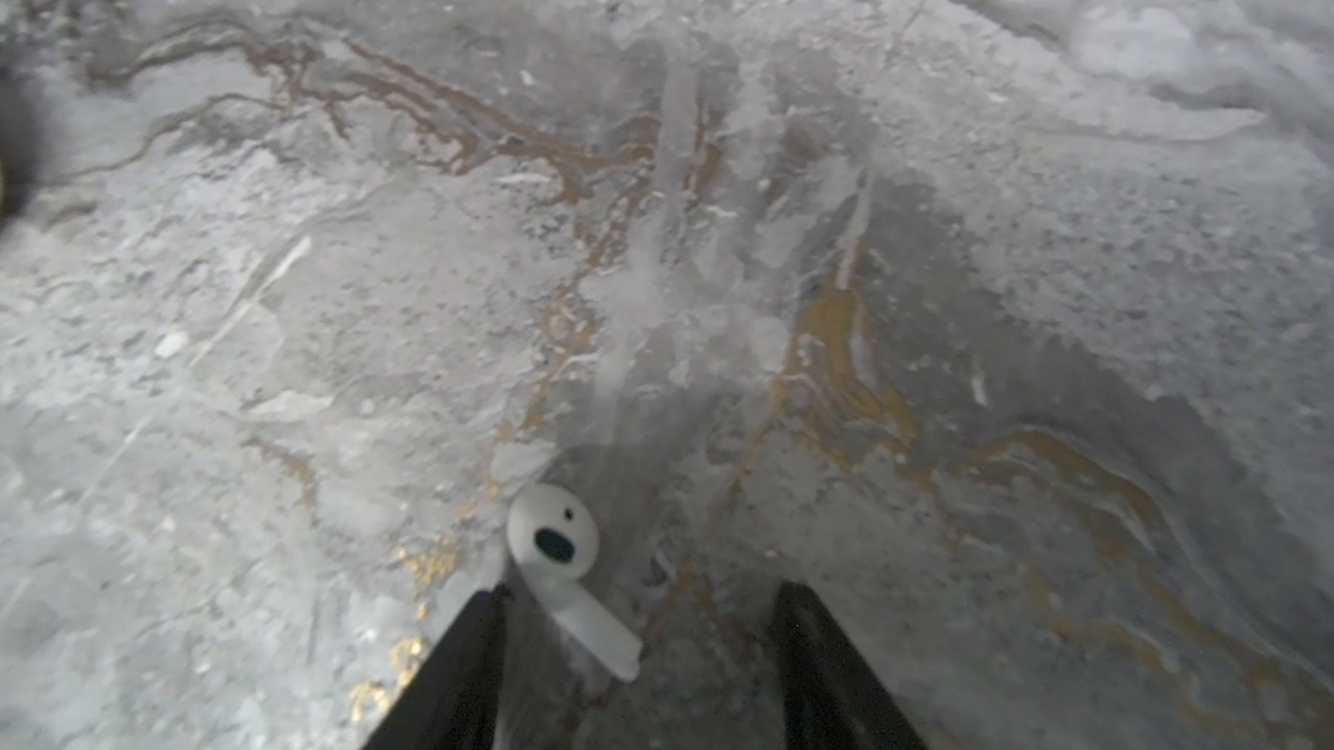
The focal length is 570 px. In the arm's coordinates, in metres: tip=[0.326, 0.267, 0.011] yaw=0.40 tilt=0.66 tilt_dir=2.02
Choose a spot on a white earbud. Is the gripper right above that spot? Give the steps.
White earbud: at (551, 522)
Where the gripper would land: (633, 613)
Offset right in the picture ~ -0.015 m
Offset up in the picture ~ 0.014 m
Picture right, in the arm's axes = (cos(yaw), sin(yaw)) = (cos(0.40), sin(0.40)) = (0.921, 0.389)
Picture up, in the arm's axes = (-sin(yaw), cos(yaw)) = (-0.389, 0.921)
Move = offset right * picture right + offset up * picture up = -0.015 * (0.921, 0.389) + 0.014 * (-0.389, 0.921) = (-0.019, 0.007) m
New position = tip + move = (0.326, 0.267) + (-0.019, 0.007) = (0.307, 0.274) m
Length of the move = sqrt((-0.019)**2 + 0.007**2) = 0.02025 m
Lined up (within 0.02 m)? 0.02025 >= 0.02, so no
